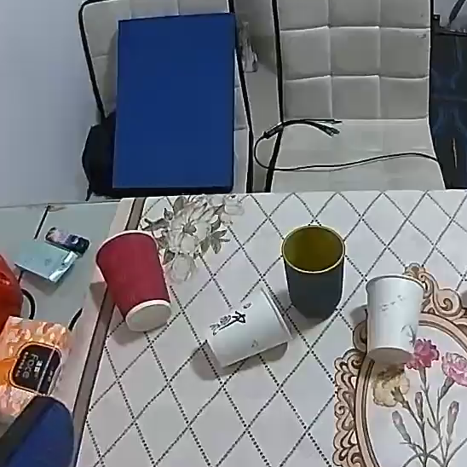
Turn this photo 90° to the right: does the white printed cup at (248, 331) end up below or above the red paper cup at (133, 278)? Below
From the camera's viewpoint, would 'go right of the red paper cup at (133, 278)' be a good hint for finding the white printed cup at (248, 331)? Yes
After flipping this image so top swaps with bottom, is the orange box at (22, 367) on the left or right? Left
